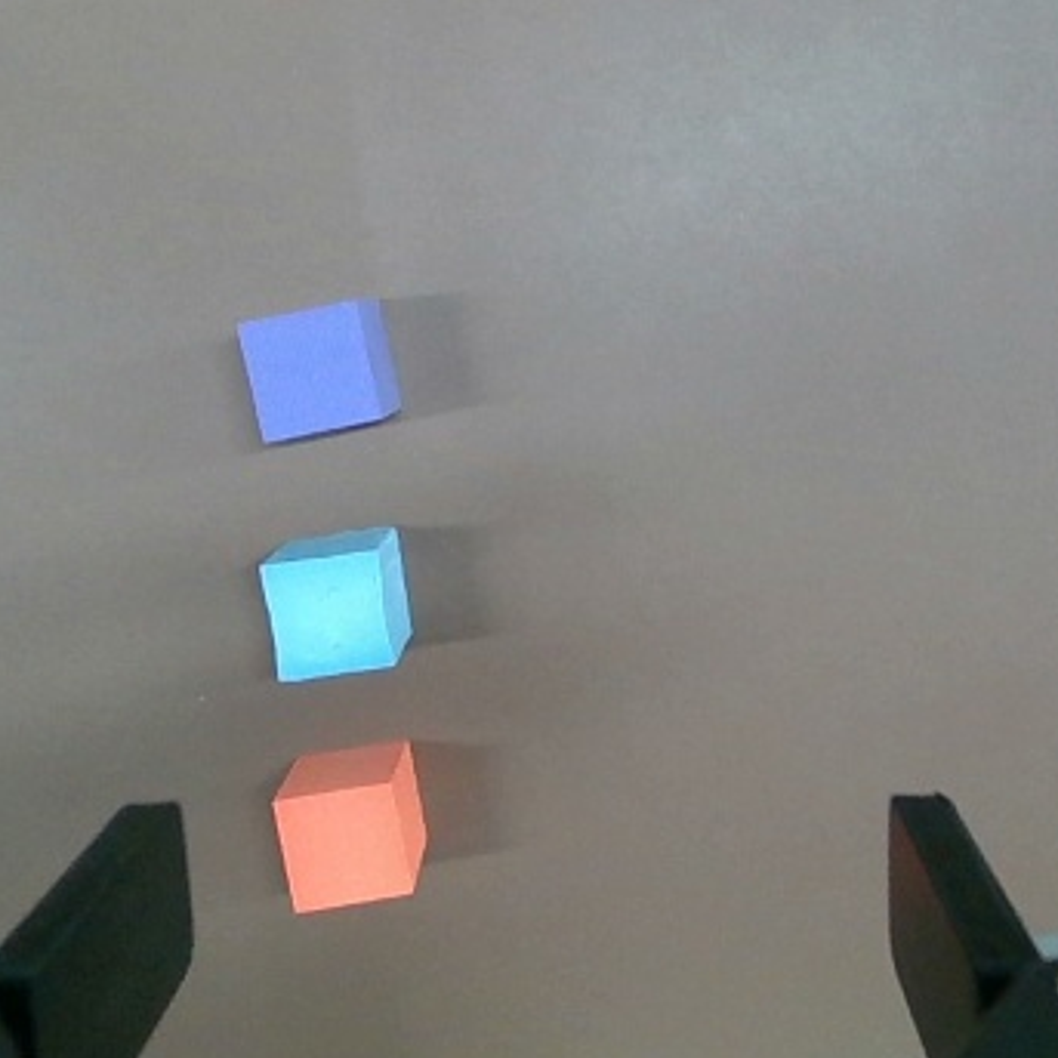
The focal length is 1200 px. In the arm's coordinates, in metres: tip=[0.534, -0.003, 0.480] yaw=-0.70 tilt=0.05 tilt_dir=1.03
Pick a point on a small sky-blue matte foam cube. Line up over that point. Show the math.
Small sky-blue matte foam cube: pixel (340, 612)
Going straight down, the gripper lands at: (596, 434)
Error right in the image ≈ -0.124 m
Error up in the image ≈ -0.078 m
Image right, in the arm's axes = (cos(yaw), sin(yaw)) = (cos(-0.70), sin(-0.70)) = (0.765, -0.644)
Image up, in the arm's axes = (-sin(yaw), cos(yaw)) = (0.644, 0.765)
Move = error right × image right + error up × image up = -0.124 × (0.765, -0.644) + (-0.078) × (0.644, 0.765) = (-0.145, 0.020) m
Goal = tip + move = (0.534, -0.003) + (-0.145, 0.020) = (0.389, 0.017) m
Distance to move = √((-0.145)² + 0.020²) = 0.146 m
Lined up already (within 0.02 m)? 0.146 ≥ 0.02, so no
